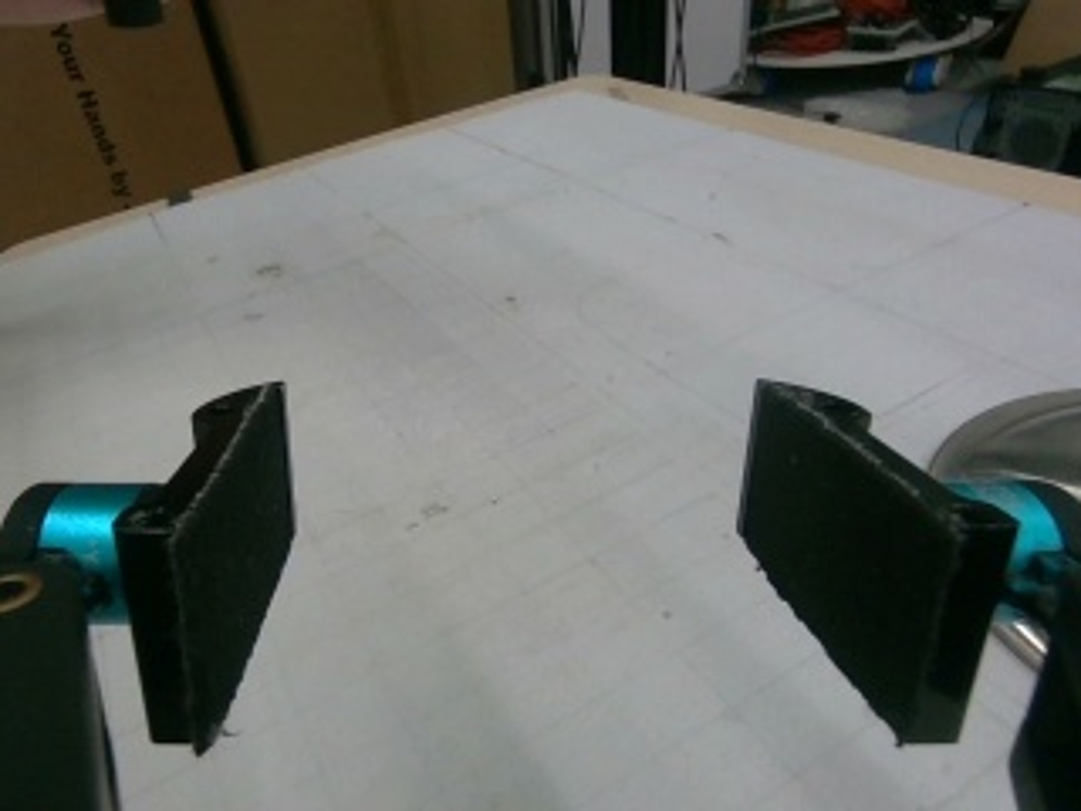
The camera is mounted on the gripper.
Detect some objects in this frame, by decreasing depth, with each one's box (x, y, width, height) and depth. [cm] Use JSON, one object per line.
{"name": "black electronic device", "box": [848, 20, 71, 31], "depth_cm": 258.9}
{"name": "brown cardboard box", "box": [203, 0, 310, 166], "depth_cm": 171.1}

